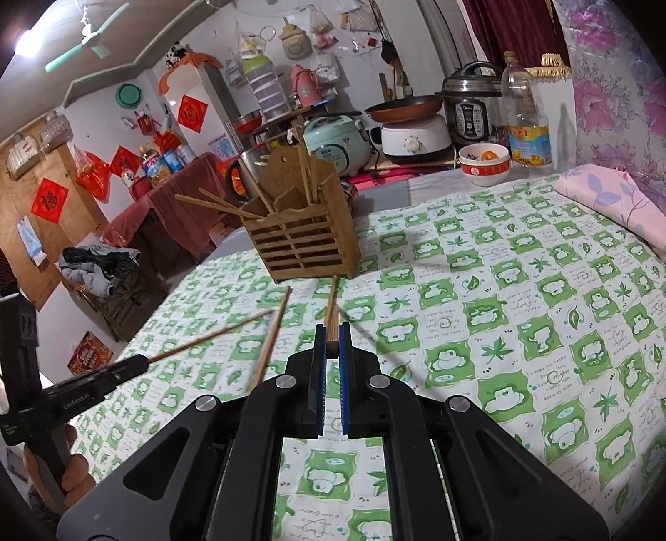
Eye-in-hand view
Question: I want to know how far the oil bottle at (524, 112) is from the camera. Write numbers in words.
Answer: three hundred sixty-eight millimetres

Question: Compute the depth of point (516, 137) in camera coordinates. Write numbers in words.
Answer: four hundred eight millimetres

Question: Which object has the greater depth, point (160, 294) or the holder at (306, 241)?
Answer: point (160, 294)

Question: which one is more distant point (123, 178) or point (336, 279)
Answer: point (123, 178)

